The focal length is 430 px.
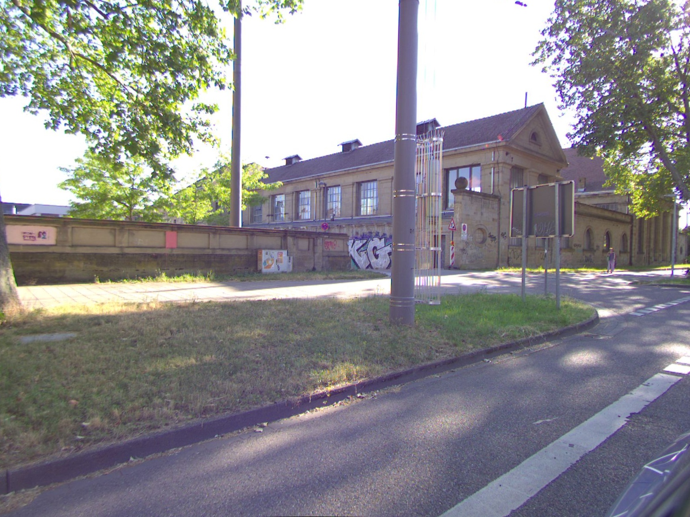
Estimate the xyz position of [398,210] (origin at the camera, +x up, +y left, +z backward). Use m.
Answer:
(0.82, -0.92, -7.58)

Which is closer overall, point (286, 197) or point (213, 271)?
point (213, 271)

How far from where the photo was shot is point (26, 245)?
421 inches

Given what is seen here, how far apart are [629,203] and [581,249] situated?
16037 millimetres

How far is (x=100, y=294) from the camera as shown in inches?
357

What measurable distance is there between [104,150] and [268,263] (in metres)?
6.88

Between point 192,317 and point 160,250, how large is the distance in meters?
7.10

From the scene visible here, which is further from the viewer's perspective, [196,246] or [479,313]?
[196,246]

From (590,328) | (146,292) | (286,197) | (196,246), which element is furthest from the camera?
(286,197)

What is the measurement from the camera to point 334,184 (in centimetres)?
4036

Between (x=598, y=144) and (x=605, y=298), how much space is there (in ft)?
55.2

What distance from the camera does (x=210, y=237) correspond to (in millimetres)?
14427

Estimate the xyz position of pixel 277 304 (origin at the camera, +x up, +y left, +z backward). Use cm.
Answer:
(-94, 144, -893)

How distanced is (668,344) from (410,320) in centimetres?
410

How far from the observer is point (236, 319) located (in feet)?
23.7

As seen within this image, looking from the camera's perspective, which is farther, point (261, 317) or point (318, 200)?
point (318, 200)

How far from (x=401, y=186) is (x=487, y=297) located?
15.1 feet

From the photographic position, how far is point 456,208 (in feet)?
83.5

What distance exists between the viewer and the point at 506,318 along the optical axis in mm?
8067

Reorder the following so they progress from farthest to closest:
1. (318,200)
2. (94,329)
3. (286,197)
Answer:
(286,197) → (318,200) → (94,329)

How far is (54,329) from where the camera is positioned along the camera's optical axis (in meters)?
5.92

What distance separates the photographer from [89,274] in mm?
11746

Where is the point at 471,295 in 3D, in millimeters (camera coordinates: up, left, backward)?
(-926, -3281, -11480)
